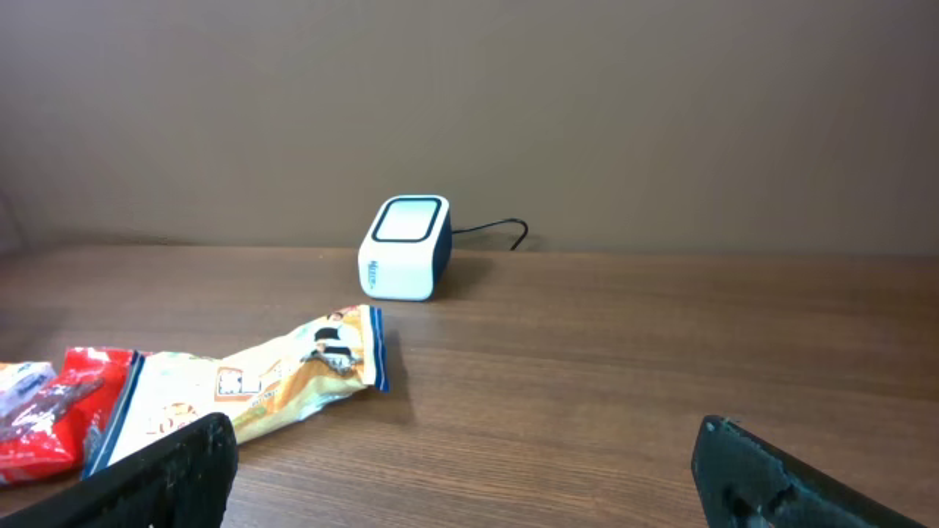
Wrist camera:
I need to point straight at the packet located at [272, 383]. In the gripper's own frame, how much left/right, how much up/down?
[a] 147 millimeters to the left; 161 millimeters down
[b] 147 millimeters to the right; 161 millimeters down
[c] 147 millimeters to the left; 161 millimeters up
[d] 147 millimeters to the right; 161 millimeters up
[a] 147 millimeters to the left; 161 millimeters down
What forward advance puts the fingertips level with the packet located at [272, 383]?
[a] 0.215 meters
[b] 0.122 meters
[a] 0.215 meters
